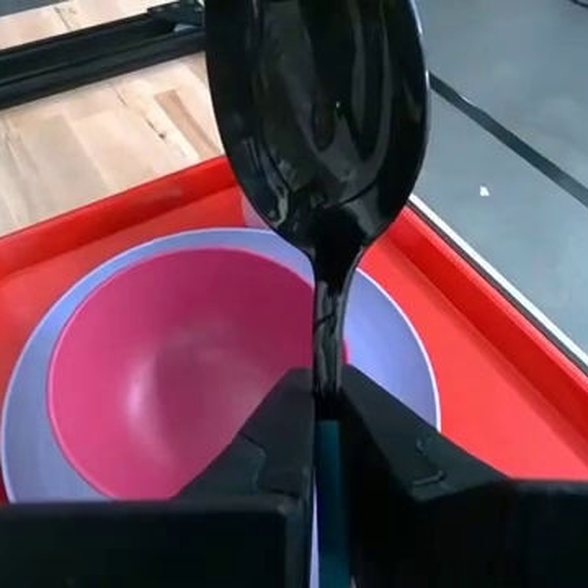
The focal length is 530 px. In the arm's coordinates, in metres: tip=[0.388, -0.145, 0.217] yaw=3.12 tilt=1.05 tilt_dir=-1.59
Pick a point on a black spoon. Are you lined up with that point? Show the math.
Black spoon: at (319, 121)
Where the gripper would land if lowered straight down: (316, 384)
Error right in the image ≈ 0.000 m
Error up in the image ≈ 0.032 m
Image right, in the arm's axes = (cos(yaw), sin(yaw)) = (cos(3.12), sin(3.12)) = (-1.000, 0.022)
Image up, in the arm's axes = (-sin(yaw), cos(yaw)) = (-0.022, -1.000)
Move = error right * image right + error up * image up = 0.000 * (-1.000, 0.022) + 0.032 * (-0.022, -1.000) = (-0.001, -0.032) m
Goal = tip + move = (0.388, -0.145) + (-0.001, -0.032) = (0.387, -0.177) m
Length of the move = sqrt((-0.001)^2 + (-0.032)^2) = 0.032 m
Lined up (within 0.02 m)? 0.032 >= 0.02, so no
